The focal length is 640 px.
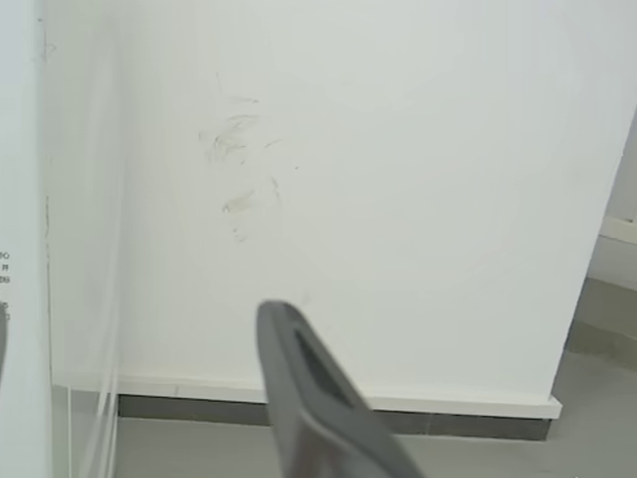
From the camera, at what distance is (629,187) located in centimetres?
159.1

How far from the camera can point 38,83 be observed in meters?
0.269

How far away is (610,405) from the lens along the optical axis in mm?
1331

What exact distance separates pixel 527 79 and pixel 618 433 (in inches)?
25.29

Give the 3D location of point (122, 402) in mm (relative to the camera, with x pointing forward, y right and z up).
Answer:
(1027, -322, -276)

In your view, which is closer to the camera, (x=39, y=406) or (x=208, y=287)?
(x=39, y=406)

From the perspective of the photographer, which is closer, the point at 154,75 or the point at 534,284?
the point at 154,75

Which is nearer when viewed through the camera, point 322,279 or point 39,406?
point 39,406

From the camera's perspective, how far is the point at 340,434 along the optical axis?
0.280 feet

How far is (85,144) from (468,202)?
714mm

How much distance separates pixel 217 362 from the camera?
103.3cm

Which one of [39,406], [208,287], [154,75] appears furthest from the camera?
[208,287]

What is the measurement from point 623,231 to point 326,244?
89.7cm

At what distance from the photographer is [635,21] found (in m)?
0.990

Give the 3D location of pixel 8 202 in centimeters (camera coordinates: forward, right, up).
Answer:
(28.0, -14.4, 1.9)

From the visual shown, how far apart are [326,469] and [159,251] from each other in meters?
0.908

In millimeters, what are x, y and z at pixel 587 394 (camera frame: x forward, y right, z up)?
(1356, 486, -295)

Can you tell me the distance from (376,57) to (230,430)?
612mm

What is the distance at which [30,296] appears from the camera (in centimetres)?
29.8

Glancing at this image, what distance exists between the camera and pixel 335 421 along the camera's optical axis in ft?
0.288

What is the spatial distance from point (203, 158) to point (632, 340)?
100.1 cm

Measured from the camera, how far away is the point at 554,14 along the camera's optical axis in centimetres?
96.7

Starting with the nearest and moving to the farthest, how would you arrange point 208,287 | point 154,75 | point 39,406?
point 39,406 → point 154,75 → point 208,287
